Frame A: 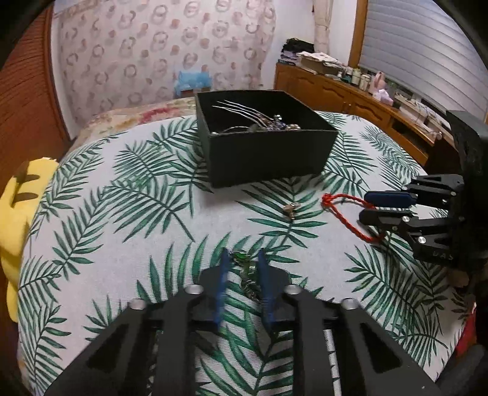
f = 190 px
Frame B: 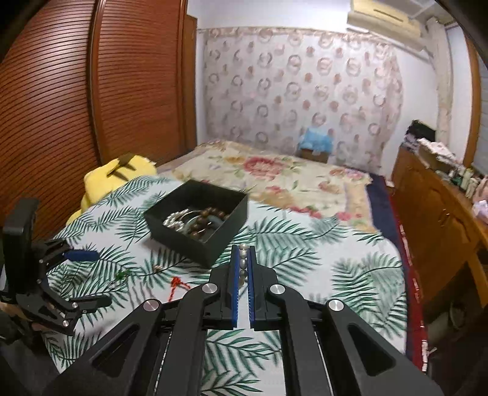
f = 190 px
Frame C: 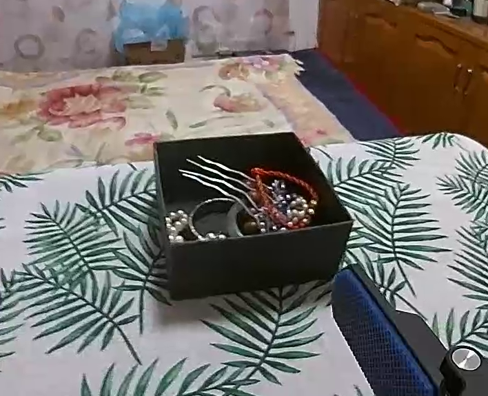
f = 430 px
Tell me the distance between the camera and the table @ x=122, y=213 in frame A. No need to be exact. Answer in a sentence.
Relative to the camera, the table @ x=122, y=213 in frame A sits at a depth of 15 centimetres.

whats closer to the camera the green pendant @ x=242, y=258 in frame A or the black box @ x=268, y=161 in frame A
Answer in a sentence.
Between the black box @ x=268, y=161 in frame A and the green pendant @ x=242, y=258 in frame A, the nearer to the camera turns out to be the green pendant.

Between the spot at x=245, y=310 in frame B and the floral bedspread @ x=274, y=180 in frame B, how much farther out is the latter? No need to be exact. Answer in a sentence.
The depth of the floral bedspread @ x=274, y=180 in frame B minus the depth of the spot at x=245, y=310 in frame B comes out to 88 centimetres.

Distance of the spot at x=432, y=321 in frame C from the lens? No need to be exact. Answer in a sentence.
The z-distance from the camera to the spot at x=432, y=321 in frame C is 29 centimetres.

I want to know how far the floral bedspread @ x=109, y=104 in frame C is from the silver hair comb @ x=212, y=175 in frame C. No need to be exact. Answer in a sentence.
Going straight from the floral bedspread @ x=109, y=104 in frame C to the silver hair comb @ x=212, y=175 in frame C covers 92 centimetres.

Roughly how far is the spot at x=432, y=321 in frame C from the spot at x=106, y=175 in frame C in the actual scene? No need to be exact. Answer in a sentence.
As the crow flies, the spot at x=432, y=321 in frame C to the spot at x=106, y=175 in frame C is 31 centimetres.

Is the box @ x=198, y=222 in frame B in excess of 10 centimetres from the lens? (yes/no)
yes

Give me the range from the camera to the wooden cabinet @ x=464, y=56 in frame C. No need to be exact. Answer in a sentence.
The camera is separated from the wooden cabinet @ x=464, y=56 in frame C by 139 centimetres.

